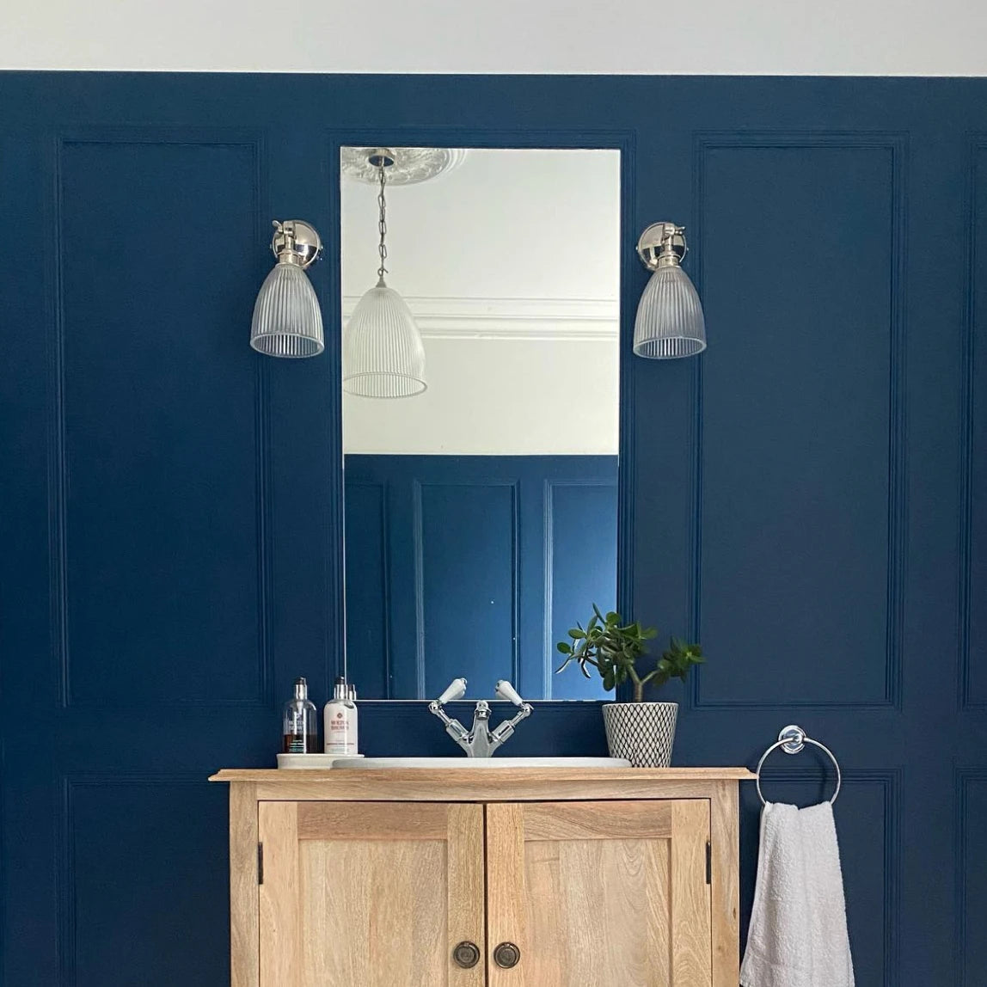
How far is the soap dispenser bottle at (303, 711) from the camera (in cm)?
245.2
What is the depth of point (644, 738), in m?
2.371
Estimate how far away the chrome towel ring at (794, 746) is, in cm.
252.5
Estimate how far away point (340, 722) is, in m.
2.418
